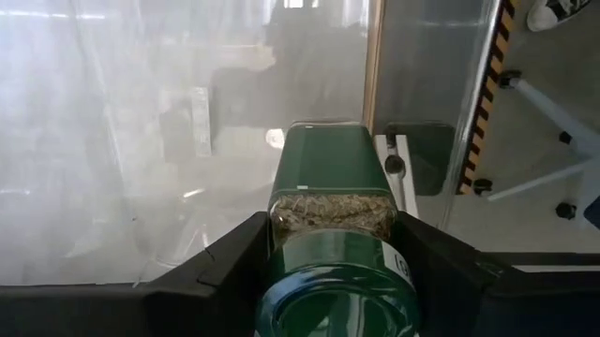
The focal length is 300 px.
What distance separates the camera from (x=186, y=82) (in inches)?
6.49

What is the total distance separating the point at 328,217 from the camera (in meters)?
0.096

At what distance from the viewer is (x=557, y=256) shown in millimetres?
1278

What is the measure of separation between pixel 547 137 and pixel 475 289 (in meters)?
1.315

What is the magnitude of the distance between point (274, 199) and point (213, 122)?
92mm

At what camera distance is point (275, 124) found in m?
0.175

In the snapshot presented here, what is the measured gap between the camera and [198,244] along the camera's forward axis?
20.9 centimetres

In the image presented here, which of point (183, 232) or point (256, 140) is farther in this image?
point (183, 232)

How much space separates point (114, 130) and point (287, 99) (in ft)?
0.335

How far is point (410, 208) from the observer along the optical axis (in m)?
0.169

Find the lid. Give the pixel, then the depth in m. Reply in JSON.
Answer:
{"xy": [338, 299], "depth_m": 0.073}

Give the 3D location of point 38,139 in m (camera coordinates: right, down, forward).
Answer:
(-0.155, -0.019, 0.176)

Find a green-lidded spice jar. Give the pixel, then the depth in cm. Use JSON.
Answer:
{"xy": [334, 214], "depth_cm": 9.7}

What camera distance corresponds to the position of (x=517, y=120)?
1040 millimetres

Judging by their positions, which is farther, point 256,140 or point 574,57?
point 574,57

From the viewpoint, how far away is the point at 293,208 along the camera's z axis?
9.7 cm

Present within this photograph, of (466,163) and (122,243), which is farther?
(466,163)

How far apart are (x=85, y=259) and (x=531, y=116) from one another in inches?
50.22

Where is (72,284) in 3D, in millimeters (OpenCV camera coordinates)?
(-169, 83, 221)
